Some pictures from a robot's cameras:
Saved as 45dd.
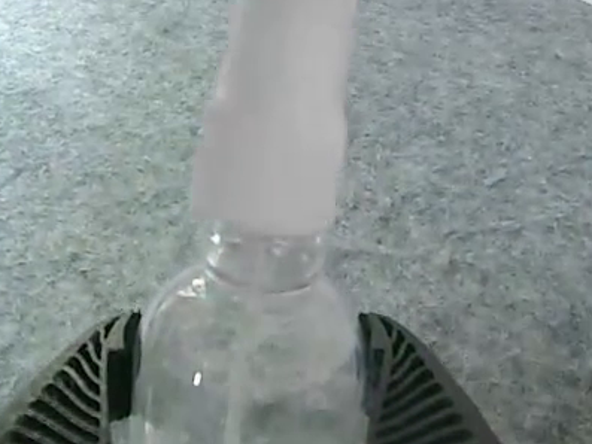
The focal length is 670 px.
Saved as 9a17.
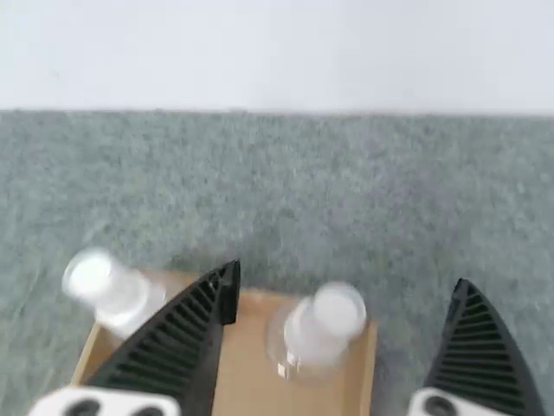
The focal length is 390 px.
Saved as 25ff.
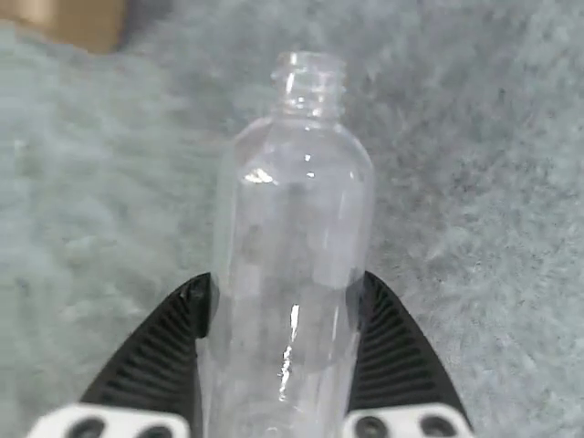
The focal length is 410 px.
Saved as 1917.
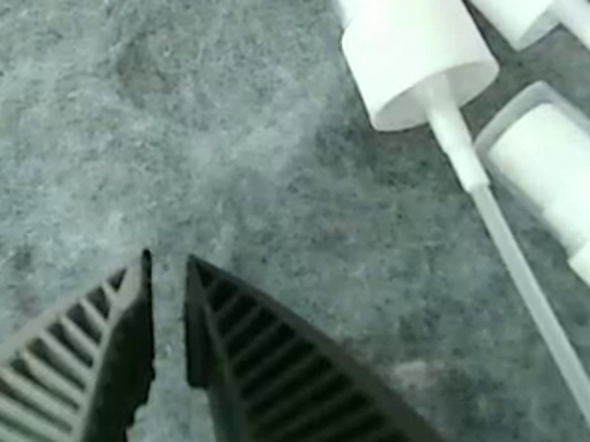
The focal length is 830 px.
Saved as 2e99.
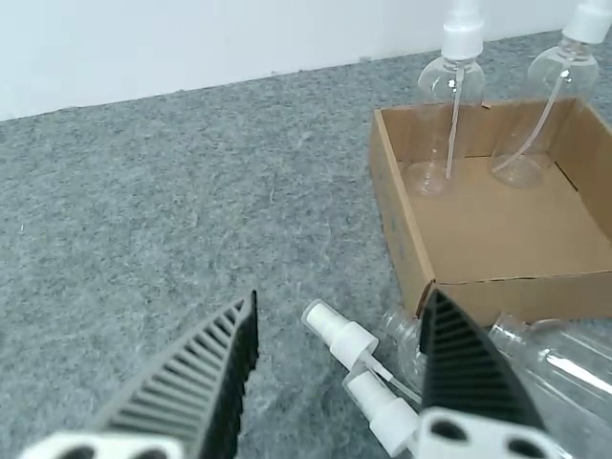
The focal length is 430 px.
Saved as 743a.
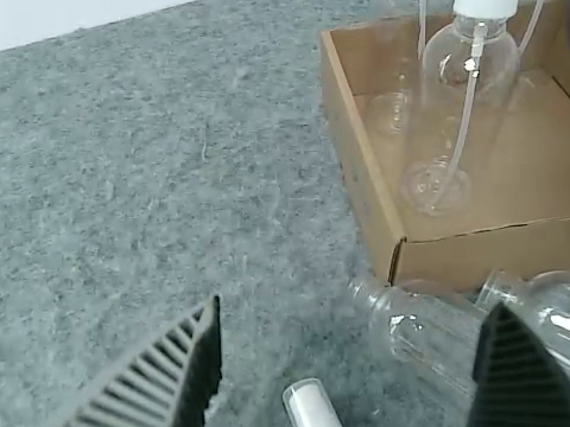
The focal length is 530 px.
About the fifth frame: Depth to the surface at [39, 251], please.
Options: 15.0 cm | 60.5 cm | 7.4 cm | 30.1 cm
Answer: 30.1 cm
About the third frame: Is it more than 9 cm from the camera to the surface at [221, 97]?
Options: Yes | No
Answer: Yes
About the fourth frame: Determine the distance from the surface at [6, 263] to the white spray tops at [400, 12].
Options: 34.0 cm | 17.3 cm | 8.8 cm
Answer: 8.8 cm
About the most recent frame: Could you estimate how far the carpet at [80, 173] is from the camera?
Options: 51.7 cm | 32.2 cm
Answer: 32.2 cm
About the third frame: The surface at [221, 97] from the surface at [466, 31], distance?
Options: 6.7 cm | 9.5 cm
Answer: 9.5 cm
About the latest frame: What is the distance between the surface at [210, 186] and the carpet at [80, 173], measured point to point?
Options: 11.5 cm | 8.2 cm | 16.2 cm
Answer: 8.2 cm
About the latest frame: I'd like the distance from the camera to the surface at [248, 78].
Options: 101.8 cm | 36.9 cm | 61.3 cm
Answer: 36.9 cm
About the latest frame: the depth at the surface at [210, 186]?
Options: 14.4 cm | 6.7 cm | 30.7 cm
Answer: 30.7 cm
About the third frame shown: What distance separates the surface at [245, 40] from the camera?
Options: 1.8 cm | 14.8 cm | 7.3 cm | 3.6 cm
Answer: 14.8 cm
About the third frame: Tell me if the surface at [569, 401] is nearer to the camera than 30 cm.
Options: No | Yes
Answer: Yes
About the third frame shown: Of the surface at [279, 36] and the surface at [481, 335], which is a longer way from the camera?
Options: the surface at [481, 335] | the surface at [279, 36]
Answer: the surface at [481, 335]
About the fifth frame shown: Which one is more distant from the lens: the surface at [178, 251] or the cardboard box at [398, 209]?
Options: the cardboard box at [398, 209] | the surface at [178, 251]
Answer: the surface at [178, 251]
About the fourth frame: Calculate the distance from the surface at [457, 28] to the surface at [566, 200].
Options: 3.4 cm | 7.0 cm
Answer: 3.4 cm
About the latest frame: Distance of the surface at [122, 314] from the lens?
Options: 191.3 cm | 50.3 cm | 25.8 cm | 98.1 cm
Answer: 25.8 cm
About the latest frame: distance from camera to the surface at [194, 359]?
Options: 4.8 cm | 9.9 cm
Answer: 9.9 cm
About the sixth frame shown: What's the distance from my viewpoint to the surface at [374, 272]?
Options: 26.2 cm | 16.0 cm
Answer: 26.2 cm
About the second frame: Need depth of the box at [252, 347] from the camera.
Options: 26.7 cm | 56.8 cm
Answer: 26.7 cm
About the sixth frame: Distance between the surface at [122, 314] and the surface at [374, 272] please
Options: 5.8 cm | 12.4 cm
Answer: 12.4 cm
